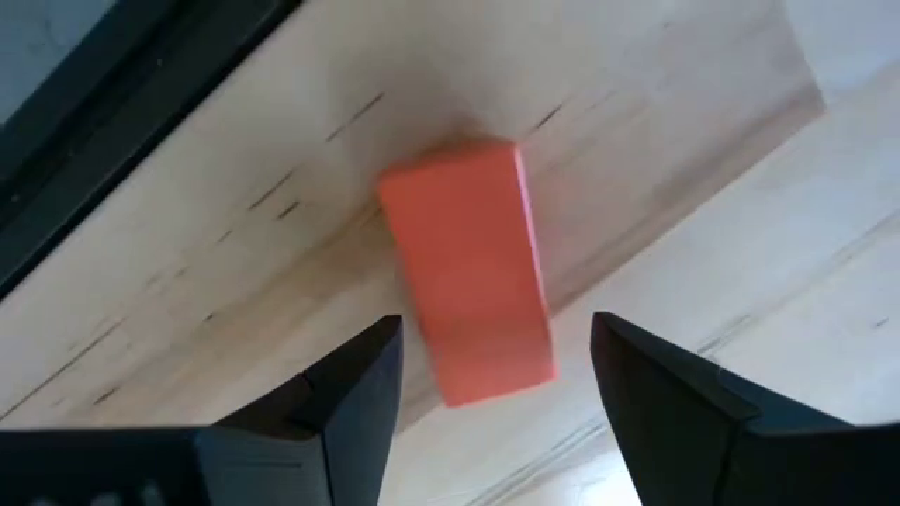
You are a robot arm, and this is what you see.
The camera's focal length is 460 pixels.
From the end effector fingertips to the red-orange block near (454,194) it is 0.037 m.
